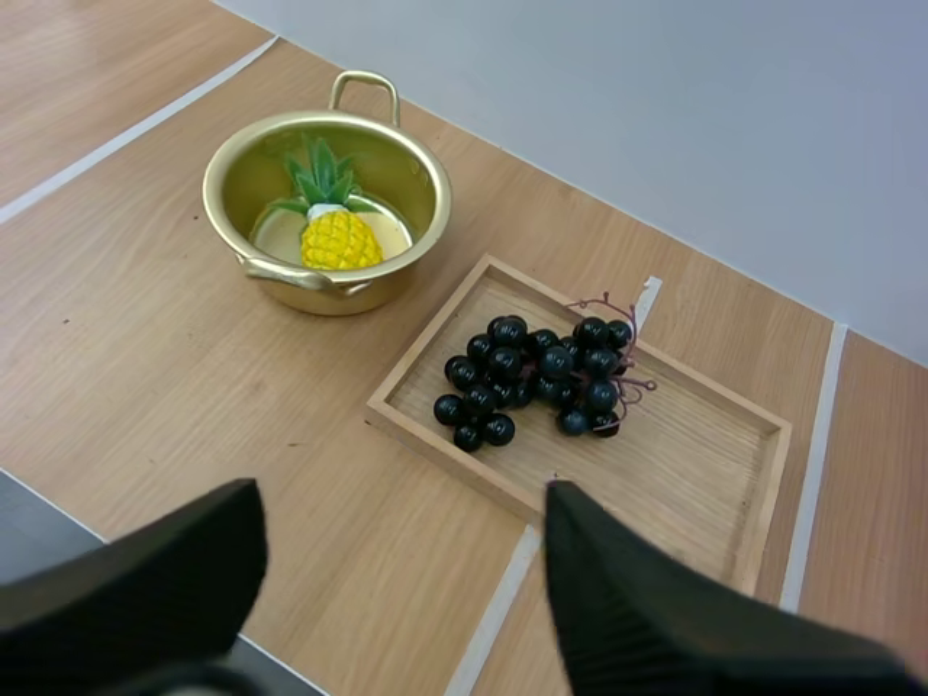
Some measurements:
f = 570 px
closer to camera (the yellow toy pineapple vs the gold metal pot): yellow toy pineapple
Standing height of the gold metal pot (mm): 92
